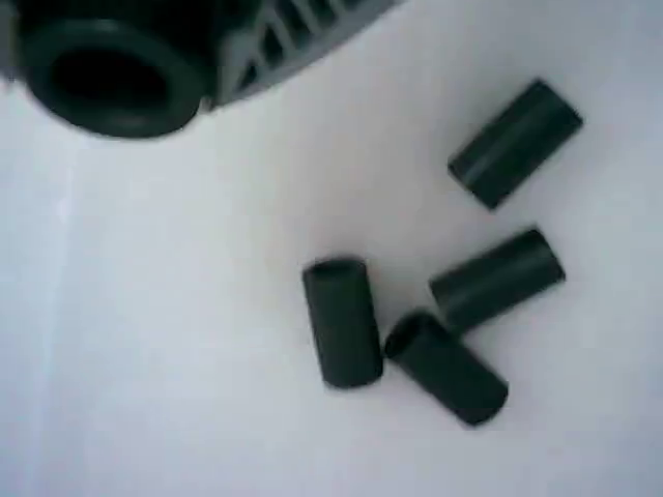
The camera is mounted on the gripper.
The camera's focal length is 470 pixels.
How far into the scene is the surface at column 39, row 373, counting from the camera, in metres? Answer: about 0.255 m
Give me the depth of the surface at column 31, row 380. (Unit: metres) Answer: about 0.254 m
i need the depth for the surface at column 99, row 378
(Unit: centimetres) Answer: about 25.6 cm
